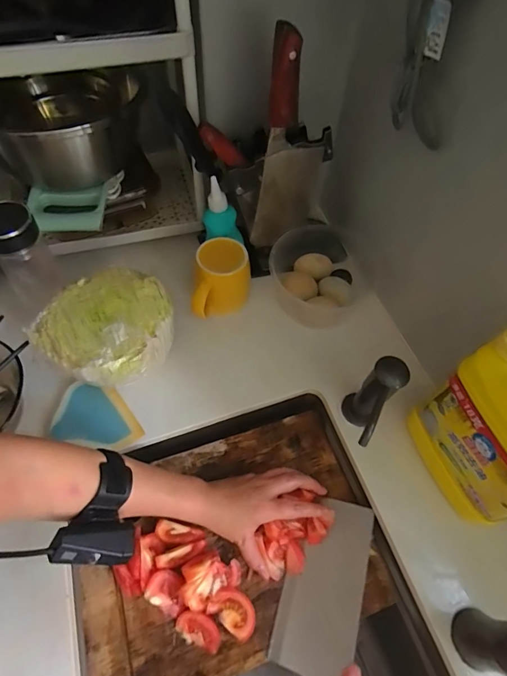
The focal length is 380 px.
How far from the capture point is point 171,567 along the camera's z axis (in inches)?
17.44

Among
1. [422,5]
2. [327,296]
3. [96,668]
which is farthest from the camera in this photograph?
[327,296]

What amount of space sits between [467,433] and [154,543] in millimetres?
371

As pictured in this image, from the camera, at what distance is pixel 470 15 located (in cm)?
34.1

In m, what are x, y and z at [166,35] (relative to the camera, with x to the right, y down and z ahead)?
(-0.090, -0.313, 0.393)

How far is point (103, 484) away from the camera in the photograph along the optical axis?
0.363 m

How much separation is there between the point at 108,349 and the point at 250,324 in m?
0.276

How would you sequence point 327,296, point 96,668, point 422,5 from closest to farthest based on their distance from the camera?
1. point 422,5
2. point 96,668
3. point 327,296

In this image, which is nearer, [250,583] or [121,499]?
[121,499]

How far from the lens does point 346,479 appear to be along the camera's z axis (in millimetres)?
514

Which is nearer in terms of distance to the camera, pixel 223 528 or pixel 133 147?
pixel 223 528

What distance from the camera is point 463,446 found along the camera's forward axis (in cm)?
39.8

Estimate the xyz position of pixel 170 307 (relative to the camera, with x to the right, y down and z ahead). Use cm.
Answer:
(-10.2, -3.7, 46.8)

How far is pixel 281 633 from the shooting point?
1.379ft

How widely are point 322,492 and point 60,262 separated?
519mm

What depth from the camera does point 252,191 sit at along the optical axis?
1.734 feet

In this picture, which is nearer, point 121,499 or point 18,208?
point 121,499

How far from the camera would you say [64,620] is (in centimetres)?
38.7

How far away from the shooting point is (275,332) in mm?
634

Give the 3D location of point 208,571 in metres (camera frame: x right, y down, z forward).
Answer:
(-0.050, 0.260, 0.424)

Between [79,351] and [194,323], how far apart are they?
0.808 ft

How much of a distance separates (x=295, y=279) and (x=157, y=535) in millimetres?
399

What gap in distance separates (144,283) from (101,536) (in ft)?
0.889
